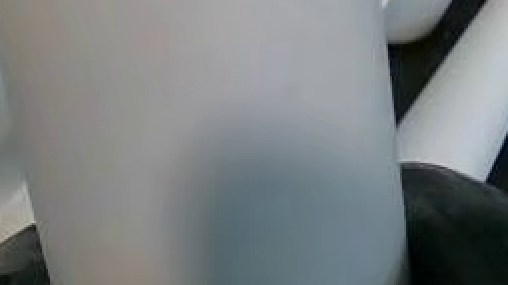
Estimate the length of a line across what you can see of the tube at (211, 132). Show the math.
Real span ≈ 3.2 cm
Edges: (25, 153), (390, 112)
Span in the image = √((390 − 25)² + (153 − 112)²) = 367 px
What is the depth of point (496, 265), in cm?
6.6
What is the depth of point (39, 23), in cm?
6.5
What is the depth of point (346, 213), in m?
0.067
